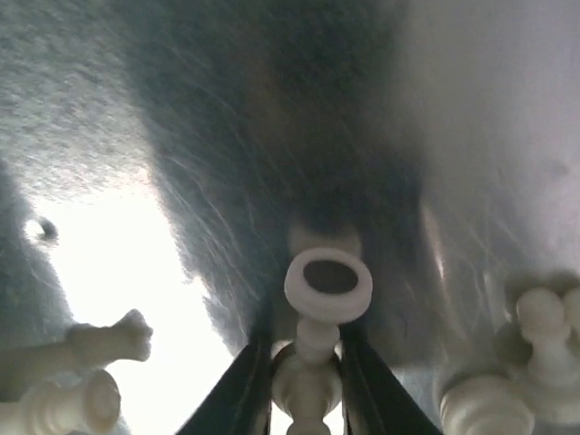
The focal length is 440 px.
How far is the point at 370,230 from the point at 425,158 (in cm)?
1.7

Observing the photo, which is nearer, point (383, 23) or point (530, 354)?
point (383, 23)

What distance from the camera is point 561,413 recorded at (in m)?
0.086

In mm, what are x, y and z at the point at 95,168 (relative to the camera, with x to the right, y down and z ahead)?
(-36, -9, 81)

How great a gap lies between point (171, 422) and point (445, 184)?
8.4cm

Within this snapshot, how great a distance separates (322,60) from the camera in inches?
2.87

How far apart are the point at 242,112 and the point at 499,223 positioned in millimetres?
53

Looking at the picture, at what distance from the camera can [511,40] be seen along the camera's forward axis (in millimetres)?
71

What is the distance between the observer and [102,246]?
87 mm

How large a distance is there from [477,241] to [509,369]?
33mm

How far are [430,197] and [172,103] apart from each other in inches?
1.98

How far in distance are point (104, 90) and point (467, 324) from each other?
0.085 m

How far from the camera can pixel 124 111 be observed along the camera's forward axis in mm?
77

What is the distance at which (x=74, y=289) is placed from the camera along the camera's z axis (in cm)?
9.1

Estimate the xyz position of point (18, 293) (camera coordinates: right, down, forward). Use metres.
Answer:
(-0.058, 0.016, 0.092)

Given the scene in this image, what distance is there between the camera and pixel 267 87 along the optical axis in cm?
7.5

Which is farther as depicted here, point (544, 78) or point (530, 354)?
point (530, 354)

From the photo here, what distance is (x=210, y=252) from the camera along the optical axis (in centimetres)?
8.7

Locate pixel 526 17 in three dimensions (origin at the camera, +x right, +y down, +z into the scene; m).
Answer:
(0.039, -0.033, 0.070)

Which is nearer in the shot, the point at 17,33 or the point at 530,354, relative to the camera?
the point at 17,33

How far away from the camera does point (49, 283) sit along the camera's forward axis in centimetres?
9.1
